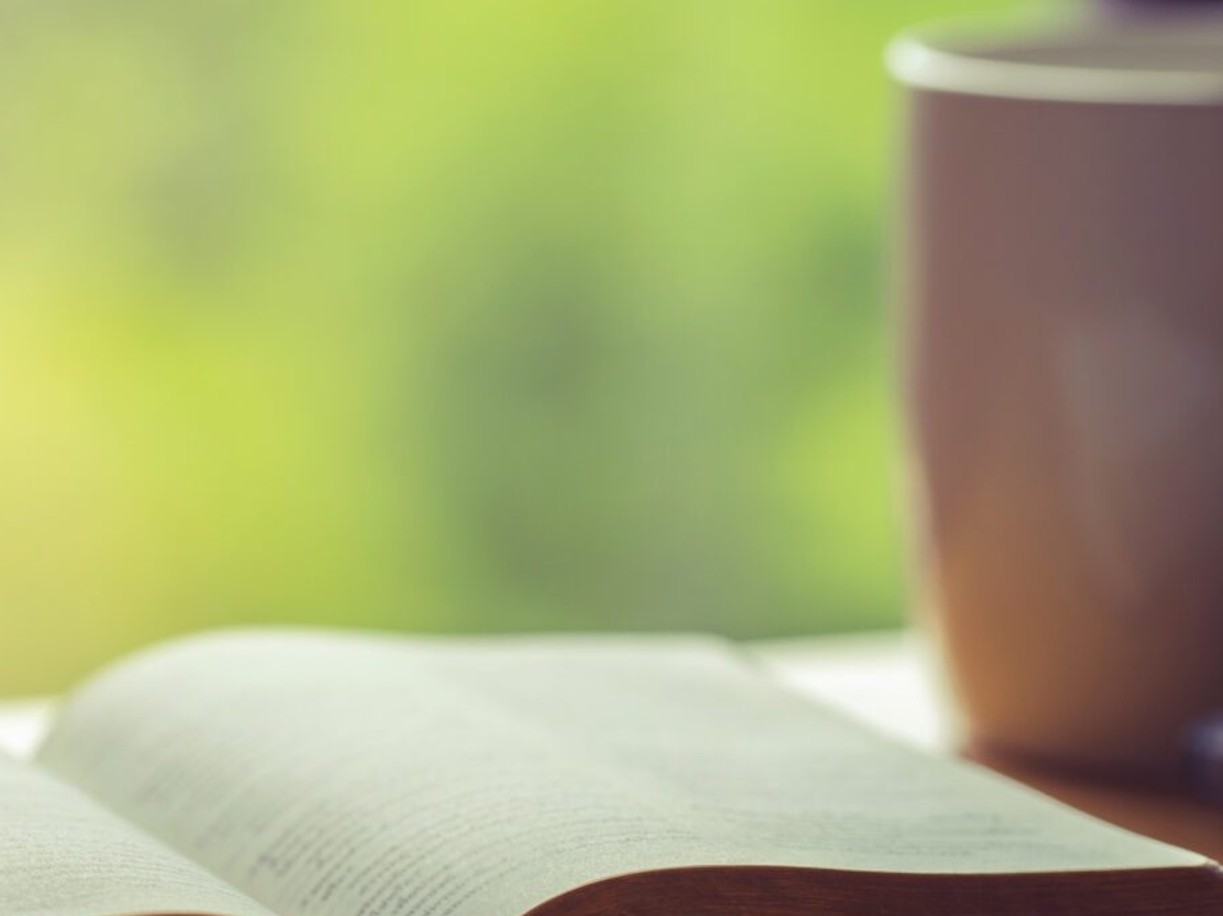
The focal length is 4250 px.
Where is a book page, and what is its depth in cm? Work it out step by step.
Location: (518, 780)
Edges: (39, 763), (1196, 862)
Size in the image = sqrt((1196 - 39)^2 + (862 - 763)^2) = 1161 px
Physical size ≈ 14.3 cm
Depth = focal length * physical size / size in the image = 4250 * 14.3 / 1161 = 52.3 cm
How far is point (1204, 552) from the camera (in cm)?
61.5
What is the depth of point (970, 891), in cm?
48.7
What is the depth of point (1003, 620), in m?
0.635
